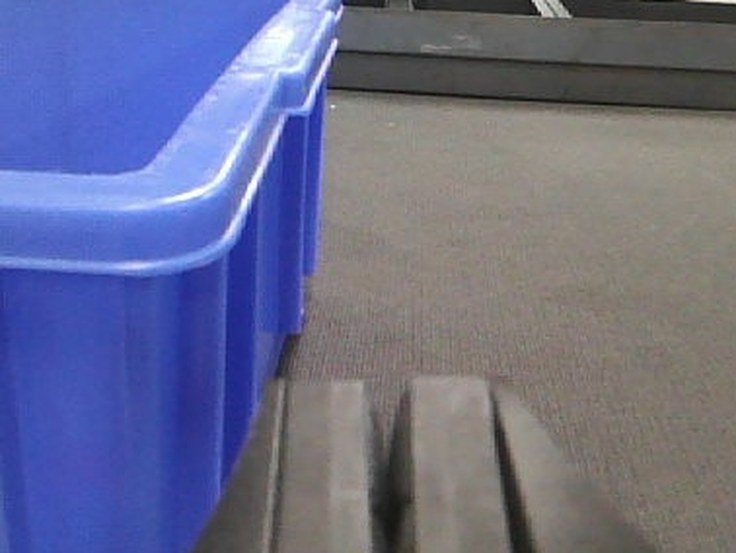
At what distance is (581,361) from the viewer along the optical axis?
49.0 cm

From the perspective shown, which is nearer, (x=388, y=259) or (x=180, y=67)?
(x=180, y=67)

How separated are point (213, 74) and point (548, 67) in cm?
54.8

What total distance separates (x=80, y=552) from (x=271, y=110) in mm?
125

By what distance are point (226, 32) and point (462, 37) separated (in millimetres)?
510

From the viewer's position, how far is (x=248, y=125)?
0.245 m

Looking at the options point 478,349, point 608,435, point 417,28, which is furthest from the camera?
point 417,28

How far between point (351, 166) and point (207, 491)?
53.0 centimetres

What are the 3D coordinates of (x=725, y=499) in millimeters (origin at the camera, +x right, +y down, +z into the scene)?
(140, 87, 393)

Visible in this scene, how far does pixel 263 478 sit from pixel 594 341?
1.421 ft

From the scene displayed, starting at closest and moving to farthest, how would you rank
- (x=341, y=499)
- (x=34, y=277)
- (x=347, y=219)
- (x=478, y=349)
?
1. (x=341, y=499)
2. (x=34, y=277)
3. (x=478, y=349)
4. (x=347, y=219)

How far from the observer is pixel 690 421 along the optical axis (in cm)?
44.3

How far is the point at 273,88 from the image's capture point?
0.283 m

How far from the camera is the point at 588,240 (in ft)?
2.107

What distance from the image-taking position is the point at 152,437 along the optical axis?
231 millimetres

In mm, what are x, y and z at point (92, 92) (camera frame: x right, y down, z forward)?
(-151, -100, 522)

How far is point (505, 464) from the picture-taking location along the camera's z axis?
0.318ft

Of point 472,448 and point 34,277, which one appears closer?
point 472,448

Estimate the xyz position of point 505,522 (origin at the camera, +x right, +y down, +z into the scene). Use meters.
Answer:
(0.012, 0.022, 0.090)

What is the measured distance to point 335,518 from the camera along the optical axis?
0.089 meters

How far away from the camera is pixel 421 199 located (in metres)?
0.702

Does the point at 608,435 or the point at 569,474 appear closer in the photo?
the point at 569,474
